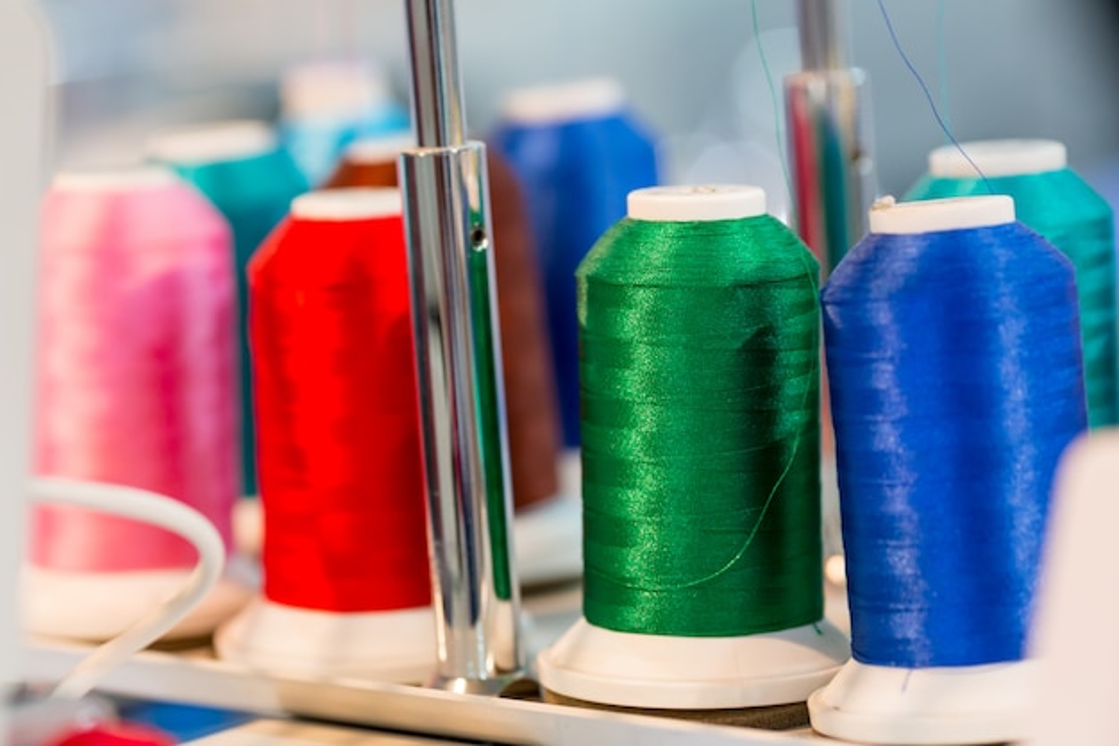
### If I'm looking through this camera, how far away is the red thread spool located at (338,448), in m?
Roughly 0.687 metres from the viewpoint.

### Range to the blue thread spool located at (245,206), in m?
Depth: 0.823 metres.

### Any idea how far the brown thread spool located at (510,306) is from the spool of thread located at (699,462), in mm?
They're about 146 millimetres apart.

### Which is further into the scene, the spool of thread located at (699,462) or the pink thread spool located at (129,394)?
Probably the pink thread spool.

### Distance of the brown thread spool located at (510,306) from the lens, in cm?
Roughly 75.9 centimetres.

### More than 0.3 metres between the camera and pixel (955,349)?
Yes.

